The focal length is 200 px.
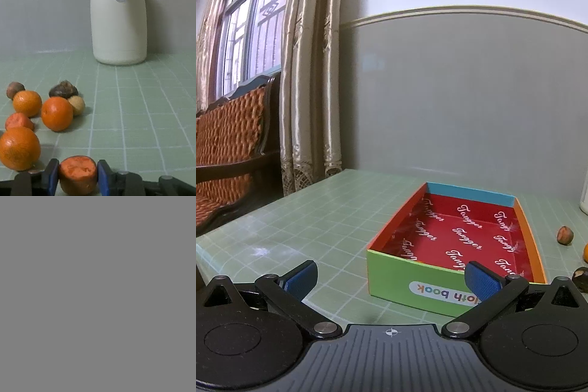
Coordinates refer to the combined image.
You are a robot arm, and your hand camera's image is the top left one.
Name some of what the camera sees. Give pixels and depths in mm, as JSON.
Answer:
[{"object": "peeled orange fruit", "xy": [78, 177], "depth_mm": 121}, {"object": "white thermos jug", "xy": [118, 12], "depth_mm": 379}]

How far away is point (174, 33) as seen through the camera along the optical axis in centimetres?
51.2

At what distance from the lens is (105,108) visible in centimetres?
27.3

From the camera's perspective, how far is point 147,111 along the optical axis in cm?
26.2

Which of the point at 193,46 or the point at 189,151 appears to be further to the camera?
the point at 193,46

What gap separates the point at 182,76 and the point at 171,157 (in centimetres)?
24.0

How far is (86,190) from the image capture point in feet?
0.410

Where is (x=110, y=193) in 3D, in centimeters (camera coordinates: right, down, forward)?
(0.7, 4.8, 9.3)

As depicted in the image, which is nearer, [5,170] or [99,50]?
[5,170]

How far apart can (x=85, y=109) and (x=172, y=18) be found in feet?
1.293

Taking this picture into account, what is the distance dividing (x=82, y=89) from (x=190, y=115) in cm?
17.8

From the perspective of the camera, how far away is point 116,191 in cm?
9.2

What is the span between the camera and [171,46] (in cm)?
52.8

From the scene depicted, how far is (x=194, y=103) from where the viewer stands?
10.98 inches

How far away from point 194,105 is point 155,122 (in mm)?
84

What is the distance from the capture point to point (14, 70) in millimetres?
473

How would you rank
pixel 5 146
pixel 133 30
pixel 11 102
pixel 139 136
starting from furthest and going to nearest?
pixel 133 30 → pixel 11 102 → pixel 139 136 → pixel 5 146

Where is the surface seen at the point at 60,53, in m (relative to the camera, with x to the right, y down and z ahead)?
(-0.107, -0.130, 0.564)
